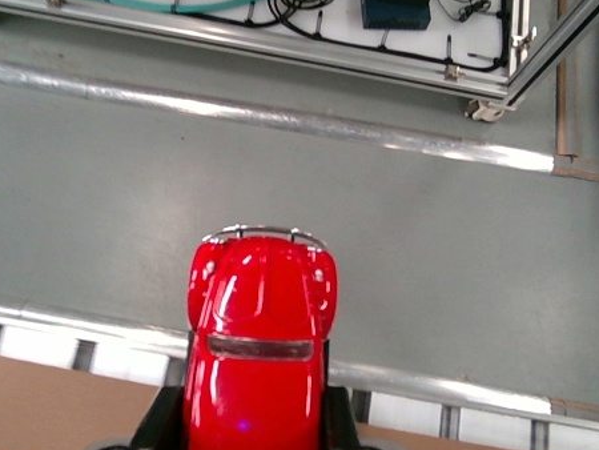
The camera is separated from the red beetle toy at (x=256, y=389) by five inches.
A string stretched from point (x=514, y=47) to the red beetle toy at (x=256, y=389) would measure forty-three inches.
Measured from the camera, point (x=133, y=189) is forty inches away.
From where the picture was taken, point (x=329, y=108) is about forty-three inches away.
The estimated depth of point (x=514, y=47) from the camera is forty-one inches.
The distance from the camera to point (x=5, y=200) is thirty-nine inches.
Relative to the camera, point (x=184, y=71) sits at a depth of forty-three inches.
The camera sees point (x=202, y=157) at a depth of forty-one inches.
